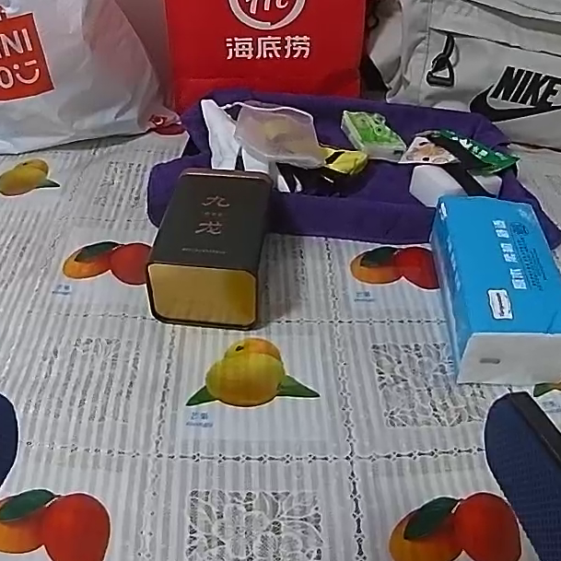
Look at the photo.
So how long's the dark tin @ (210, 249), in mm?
Roughly 128 mm.

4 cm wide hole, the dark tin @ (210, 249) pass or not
nope

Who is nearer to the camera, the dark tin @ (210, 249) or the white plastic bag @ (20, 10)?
The dark tin is the nearer one.

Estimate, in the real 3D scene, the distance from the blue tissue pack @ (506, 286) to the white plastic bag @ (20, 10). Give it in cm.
Approximately 49.1 cm.

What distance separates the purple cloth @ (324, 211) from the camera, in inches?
It's roughly 19.3 in from the lens.

